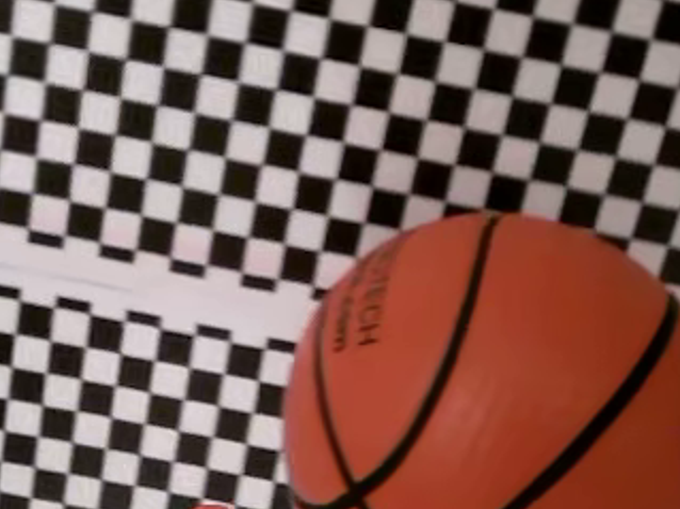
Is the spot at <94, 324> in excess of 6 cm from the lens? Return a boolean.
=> True
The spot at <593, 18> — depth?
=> 12.2 cm.
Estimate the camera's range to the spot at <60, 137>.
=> 13.1 cm.
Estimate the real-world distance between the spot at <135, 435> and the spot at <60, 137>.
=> 6.1 cm.
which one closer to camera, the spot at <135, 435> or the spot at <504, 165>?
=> The spot at <504, 165>.
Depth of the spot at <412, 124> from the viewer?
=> 12.9 cm.
